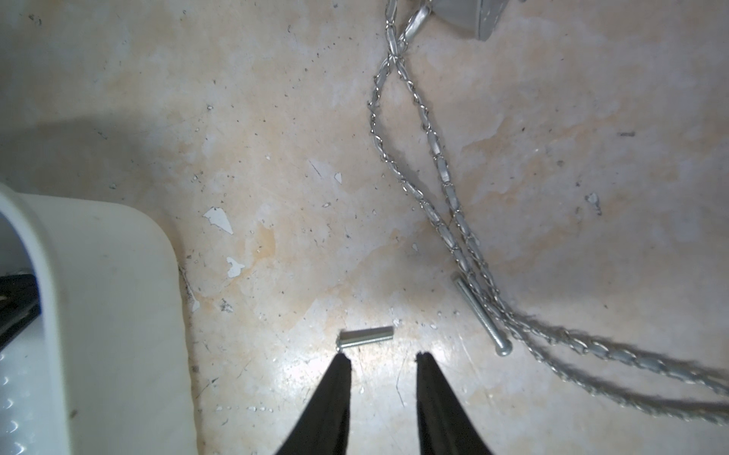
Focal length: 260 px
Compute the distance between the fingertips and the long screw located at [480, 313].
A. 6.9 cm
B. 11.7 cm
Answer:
A
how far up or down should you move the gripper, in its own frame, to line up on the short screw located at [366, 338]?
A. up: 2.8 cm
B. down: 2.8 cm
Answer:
B
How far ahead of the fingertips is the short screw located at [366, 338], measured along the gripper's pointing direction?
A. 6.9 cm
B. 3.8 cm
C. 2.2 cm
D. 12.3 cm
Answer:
B
